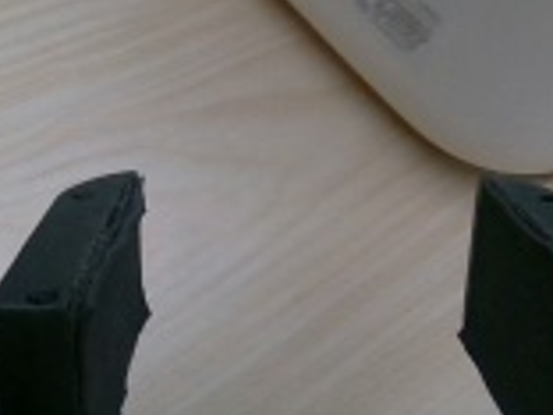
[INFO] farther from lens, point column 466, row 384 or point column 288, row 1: point column 288, row 1
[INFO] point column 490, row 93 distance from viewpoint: 158 mm
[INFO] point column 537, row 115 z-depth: 159 mm
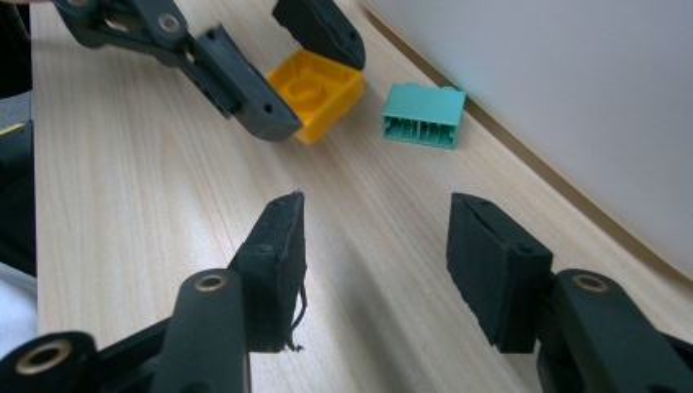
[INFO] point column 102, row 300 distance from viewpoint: 137 mm
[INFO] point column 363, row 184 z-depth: 149 mm
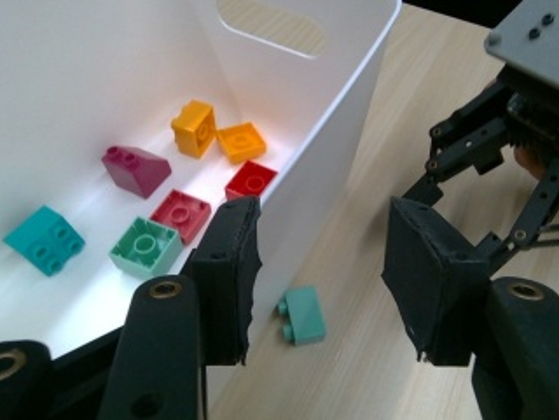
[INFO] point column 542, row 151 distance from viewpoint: 204 mm
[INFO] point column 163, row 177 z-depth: 296 mm
